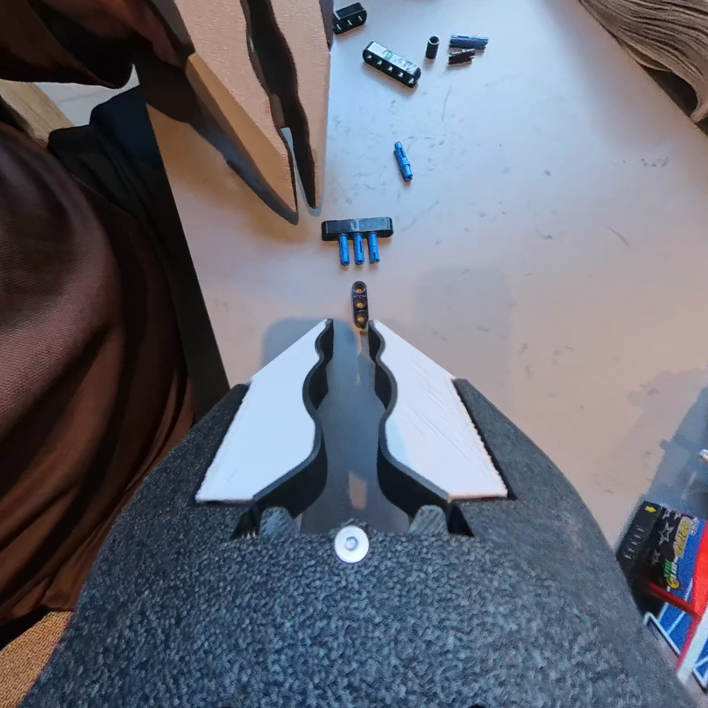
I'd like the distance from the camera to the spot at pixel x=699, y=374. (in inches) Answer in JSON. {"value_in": 6.0}
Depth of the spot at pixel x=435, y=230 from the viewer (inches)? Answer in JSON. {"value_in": 6.6}
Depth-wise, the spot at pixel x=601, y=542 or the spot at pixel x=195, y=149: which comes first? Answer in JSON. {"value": "spot at pixel x=601, y=542"}
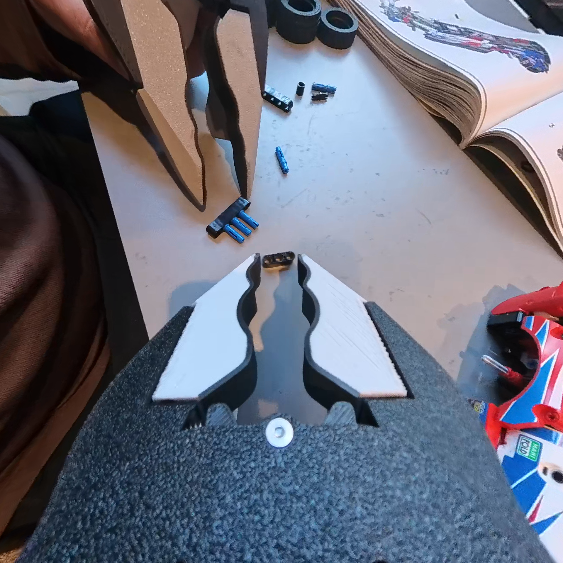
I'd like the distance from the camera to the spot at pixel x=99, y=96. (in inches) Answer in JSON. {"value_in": 7.6}
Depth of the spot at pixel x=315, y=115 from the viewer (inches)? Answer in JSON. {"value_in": 8.7}
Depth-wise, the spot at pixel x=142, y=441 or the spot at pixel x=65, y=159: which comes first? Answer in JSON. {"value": "spot at pixel x=142, y=441"}
